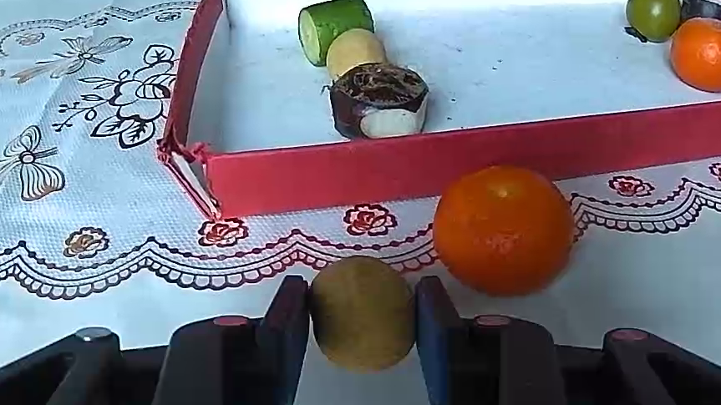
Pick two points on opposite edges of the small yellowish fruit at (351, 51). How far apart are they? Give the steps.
True span: about 2.7 cm
Edge pixels: (325, 59), (381, 42)
Span in pixels = sqrt((381 - 325)^2 + (59 - 42)^2) = 59 px
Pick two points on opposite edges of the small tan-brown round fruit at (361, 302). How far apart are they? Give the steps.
True span: about 2.7 cm
Edge pixels: (361, 256), (363, 372)
Span in pixels = sqrt((363 - 361)^2 + (372 - 256)^2) = 116 px
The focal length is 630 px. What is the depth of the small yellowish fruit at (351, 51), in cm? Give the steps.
Distance = focal length * true span / span in pixels = 630 * 2.7 / 59 = 28.8 cm
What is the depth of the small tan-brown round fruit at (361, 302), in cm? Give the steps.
Distance = focal length * true span / span in pixels = 630 * 2.7 / 116 = 14.7 cm
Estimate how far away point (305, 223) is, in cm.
22.3
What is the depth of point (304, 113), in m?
0.28
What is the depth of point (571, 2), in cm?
38.9
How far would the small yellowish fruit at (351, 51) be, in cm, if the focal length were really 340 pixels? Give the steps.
Distance = focal length * true span / span in pixels = 340 * 2.7 / 59 = 15.6 cm
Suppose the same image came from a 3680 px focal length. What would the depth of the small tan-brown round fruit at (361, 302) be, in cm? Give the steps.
Distance = focal length * true span / span in pixels = 3680 * 2.7 / 116 = 85.7 cm
